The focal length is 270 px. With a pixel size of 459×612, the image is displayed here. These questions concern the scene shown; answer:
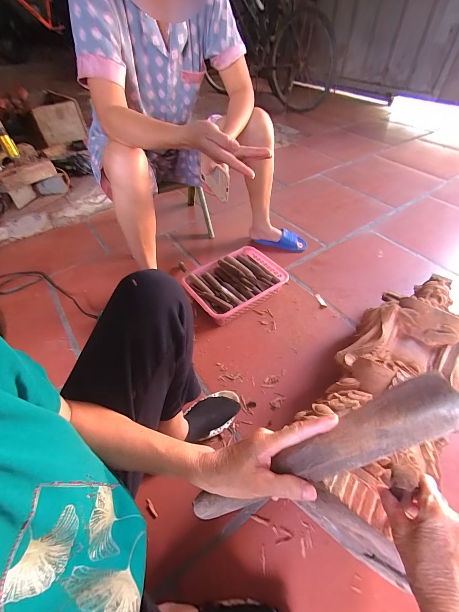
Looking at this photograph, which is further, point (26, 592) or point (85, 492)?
point (85, 492)

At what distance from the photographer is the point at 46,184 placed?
1226 millimetres

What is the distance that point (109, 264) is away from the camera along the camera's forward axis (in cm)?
111.6

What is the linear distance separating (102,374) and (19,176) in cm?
117.4

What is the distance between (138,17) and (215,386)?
0.871 m

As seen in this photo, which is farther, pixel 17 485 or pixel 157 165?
pixel 157 165

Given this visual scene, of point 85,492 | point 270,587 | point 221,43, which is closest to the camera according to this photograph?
point 85,492

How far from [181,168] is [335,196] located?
2.869ft

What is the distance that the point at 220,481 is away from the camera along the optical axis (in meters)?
0.301

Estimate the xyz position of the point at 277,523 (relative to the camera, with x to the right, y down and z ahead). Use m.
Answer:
(0.098, 0.439, 0.544)

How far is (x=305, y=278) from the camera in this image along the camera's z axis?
1036 millimetres

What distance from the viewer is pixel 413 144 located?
189.5 centimetres

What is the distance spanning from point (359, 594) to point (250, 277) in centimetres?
76.8

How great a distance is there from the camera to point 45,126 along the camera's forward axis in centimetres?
164.6

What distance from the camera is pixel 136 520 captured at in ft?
0.964

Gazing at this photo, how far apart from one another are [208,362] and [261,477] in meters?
0.507

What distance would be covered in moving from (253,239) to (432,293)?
2.145 feet

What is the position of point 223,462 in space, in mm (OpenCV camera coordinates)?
(-6, 180, 310)

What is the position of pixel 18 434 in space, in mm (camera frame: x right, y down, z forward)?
(-168, 102, 214)

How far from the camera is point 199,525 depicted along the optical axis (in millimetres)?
536

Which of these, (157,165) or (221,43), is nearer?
(221,43)

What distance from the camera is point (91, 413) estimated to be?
36.3cm

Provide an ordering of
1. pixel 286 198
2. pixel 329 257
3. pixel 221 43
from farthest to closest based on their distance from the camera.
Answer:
1. pixel 286 198
2. pixel 329 257
3. pixel 221 43
